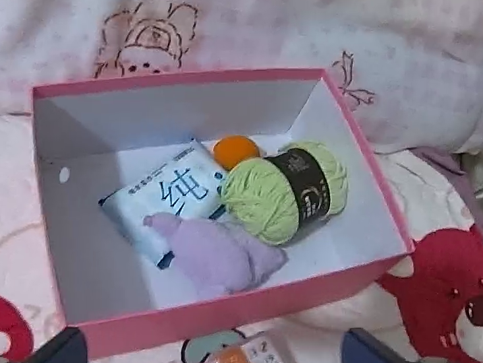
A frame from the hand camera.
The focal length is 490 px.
For someone facing the lens head-on, which arm, left or right, would have to reach across their body to touch the white-blue tissue pack?
Left
Knock the white-blue tissue pack into the green yarn ball at <286, 190>: which way does the green yarn ball at <286, 190> go on camera, right or left?
Right
